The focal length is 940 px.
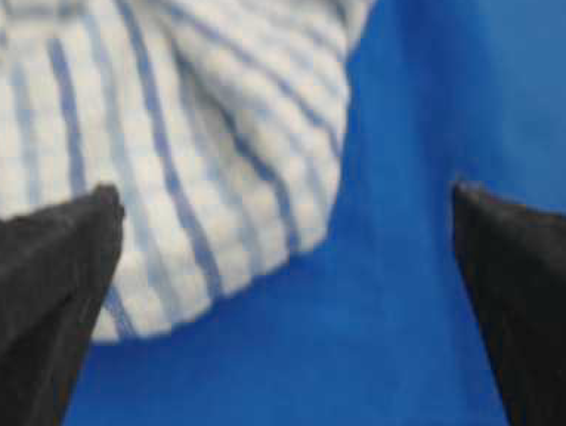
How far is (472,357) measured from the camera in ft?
0.927

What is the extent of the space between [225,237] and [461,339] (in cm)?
7.7

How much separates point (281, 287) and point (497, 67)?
0.112 meters

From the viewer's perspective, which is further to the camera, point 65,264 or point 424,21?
point 424,21

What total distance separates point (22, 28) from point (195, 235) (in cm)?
10.4

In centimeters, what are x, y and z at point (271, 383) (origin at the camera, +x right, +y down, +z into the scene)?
(-0.3, 5.0, 27.8)

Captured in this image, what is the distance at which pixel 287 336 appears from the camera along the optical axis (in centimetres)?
28.4

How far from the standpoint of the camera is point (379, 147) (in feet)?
1.021

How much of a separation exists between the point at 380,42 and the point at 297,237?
0.087m

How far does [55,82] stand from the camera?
0.300m

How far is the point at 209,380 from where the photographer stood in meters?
0.278

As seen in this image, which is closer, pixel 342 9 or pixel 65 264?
pixel 65 264

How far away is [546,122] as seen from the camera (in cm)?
31.9

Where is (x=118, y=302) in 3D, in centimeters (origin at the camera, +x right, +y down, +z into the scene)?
(-4.7, 2.6, 27.0)

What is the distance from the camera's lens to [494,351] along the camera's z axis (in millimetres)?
141

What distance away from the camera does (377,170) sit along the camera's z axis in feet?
1.009

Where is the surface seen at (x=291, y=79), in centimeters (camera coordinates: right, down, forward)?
(0.3, -4.2, 29.1)

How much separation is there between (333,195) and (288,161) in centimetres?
1.9

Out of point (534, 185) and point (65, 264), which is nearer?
point (65, 264)

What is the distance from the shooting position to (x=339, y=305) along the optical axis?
288 millimetres

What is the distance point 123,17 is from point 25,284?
203mm
